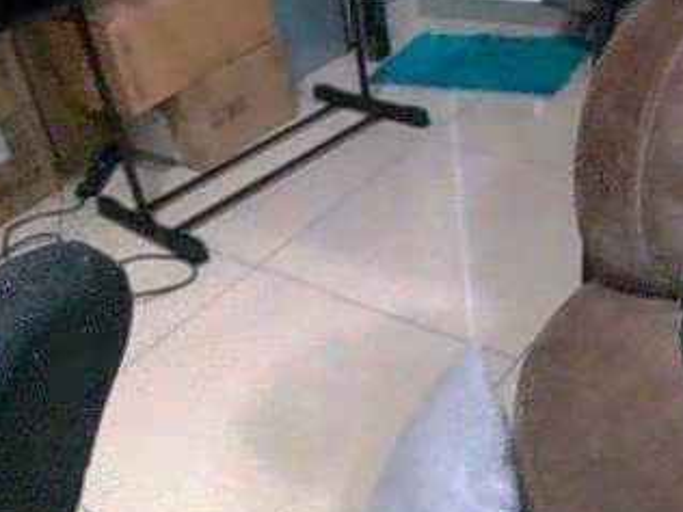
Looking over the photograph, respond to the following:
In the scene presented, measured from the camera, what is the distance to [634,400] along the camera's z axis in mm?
705

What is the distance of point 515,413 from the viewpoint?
78.1 cm

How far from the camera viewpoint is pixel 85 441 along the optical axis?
0.293 feet

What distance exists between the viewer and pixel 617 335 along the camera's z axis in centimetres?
78.3

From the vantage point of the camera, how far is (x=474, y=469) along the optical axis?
28.09 inches

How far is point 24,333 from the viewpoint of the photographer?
0.075 meters

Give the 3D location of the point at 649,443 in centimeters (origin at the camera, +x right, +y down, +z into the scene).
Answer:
(23.0, 14.0, 66.3)

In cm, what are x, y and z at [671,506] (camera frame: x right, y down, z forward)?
(22.9, 17.4, 61.8)

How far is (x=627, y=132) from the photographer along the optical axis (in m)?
0.767

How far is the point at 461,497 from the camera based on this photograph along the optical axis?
0.688 metres

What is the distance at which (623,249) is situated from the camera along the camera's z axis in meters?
0.810
